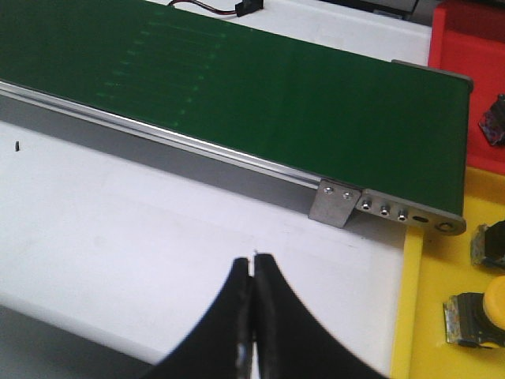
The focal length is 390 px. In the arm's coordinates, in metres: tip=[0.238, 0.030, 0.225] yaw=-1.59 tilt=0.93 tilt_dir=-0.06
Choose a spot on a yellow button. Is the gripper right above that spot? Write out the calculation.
Yellow button: pixel (495, 292)
Where the gripper would land: (246, 377)
Error right in the picture ≈ 0.163 m
Error up in the picture ≈ 0.041 m
Picture right, in the arm's axes = (cos(yaw), sin(yaw)) = (cos(-1.59), sin(-1.59)) = (-0.019, -1.000)
Picture up, in the arm's axes = (-sin(yaw), cos(yaw)) = (1.000, -0.019)
Move = error right * picture right + error up * picture up = 0.163 * (-0.019, -1.000) + 0.041 * (1.000, -0.019) = (0.038, -0.164) m
New position = tip + move = (0.238, 0.030) + (0.038, -0.164) = (0.276, -0.134) m
Length of the move = sqrt(0.038^2 + (-0.164)^2) = 0.168 m
Lined up (within 0.02 m)? 0.168 >= 0.02, so no
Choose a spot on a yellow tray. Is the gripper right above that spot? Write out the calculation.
Yellow tray: pixel (439, 272)
Where the gripper would land: (246, 377)
Error right in the picture ≈ 0.170 m
Error up in the picture ≈ 0.082 m
Picture right, in the arm's axes = (cos(yaw), sin(yaw)) = (cos(-1.59), sin(-1.59)) = (-0.019, -1.000)
Picture up, in the arm's axes = (-sin(yaw), cos(yaw)) = (1.000, -0.019)
Move = error right * picture right + error up * picture up = 0.170 * (-0.019, -1.000) + 0.082 * (1.000, -0.019) = (0.079, -0.172) m
New position = tip + move = (0.238, 0.030) + (0.079, -0.172) = (0.317, -0.142) m
Length of the move = sqrt(0.079^2 + (-0.172)^2) = 0.189 m
Lined up (within 0.02 m)? 0.189 >= 0.02, so no
